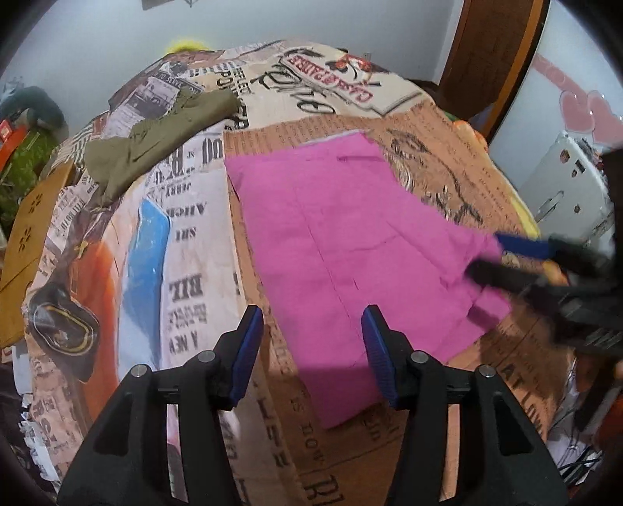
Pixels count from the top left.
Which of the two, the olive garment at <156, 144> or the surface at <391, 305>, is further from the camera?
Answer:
Farther: the olive garment at <156, 144>
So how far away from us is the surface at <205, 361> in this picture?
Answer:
About 7.1 cm from the camera.
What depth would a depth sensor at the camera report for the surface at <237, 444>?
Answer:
Roughly 9.0 cm.
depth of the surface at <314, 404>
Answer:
Depth: 10.5 cm.
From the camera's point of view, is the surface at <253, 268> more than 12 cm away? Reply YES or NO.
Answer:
YES.
